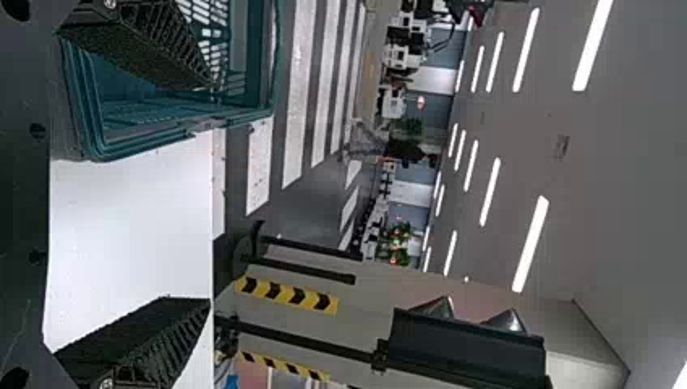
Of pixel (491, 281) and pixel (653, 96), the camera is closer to pixel (653, 96).
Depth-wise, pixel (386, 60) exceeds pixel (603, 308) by 6.13 m.
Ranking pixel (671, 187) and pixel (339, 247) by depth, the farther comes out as pixel (339, 247).
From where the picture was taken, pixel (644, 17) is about 2.70 m away.
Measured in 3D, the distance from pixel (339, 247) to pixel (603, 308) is 5.51 m.
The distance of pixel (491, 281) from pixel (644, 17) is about 3.70 m.
